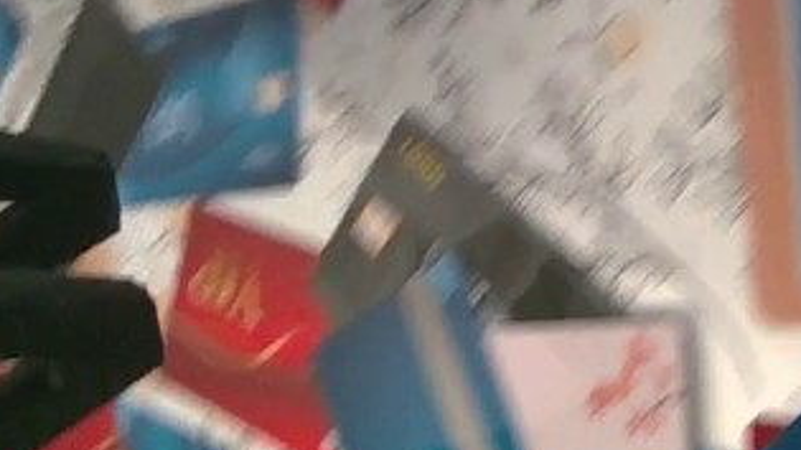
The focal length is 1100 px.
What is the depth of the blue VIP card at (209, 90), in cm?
30.9
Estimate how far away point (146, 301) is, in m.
0.156
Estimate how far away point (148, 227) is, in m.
0.318
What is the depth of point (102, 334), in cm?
15.3
